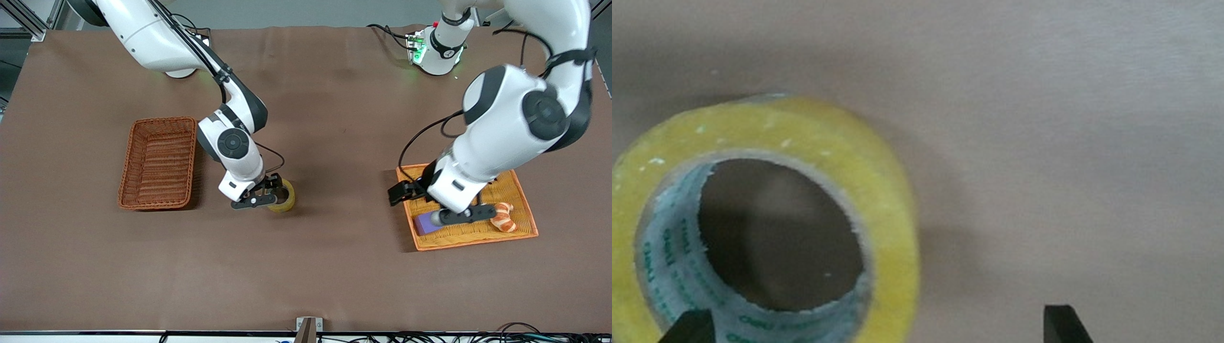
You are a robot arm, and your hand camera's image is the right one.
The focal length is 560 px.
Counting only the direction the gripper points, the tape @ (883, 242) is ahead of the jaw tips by 0.7 inches.
